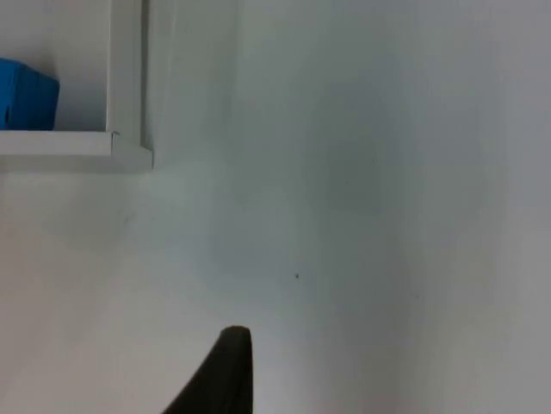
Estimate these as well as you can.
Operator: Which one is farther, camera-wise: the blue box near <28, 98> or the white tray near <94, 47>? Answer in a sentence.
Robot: Looking at the blue box near <28, 98> and the white tray near <94, 47>, the one further back is the white tray.
